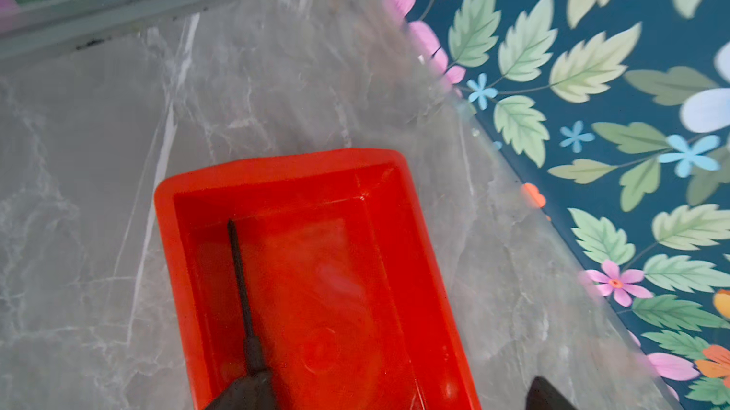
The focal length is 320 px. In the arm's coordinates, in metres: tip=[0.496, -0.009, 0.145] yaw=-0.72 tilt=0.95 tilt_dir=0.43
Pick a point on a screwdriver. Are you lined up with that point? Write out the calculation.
Screwdriver: pixel (245, 290)
Where the gripper would land if lowered vertically: (304, 366)
Offset right in the picture ≈ -0.039 m
Offset up in the picture ≈ 0.040 m
Picture right, in the arm's axes = (cos(yaw), sin(yaw)) = (cos(-0.72), sin(-0.72)) = (0.752, -0.659)
Picture up, in the arm's axes = (-sin(yaw), cos(yaw)) = (0.659, 0.752)
Move = offset right × picture right + offset up × picture up = -0.039 × (0.752, -0.659) + 0.040 × (0.659, 0.752) = (-0.003, 0.056) m
Goal = tip + move = (0.496, -0.009) + (-0.003, 0.056) = (0.493, 0.047) m
Length of the move = √((-0.003)² + 0.056²) = 0.056 m
Lined up (within 0.02 m)? 0.056 ≥ 0.02, so no
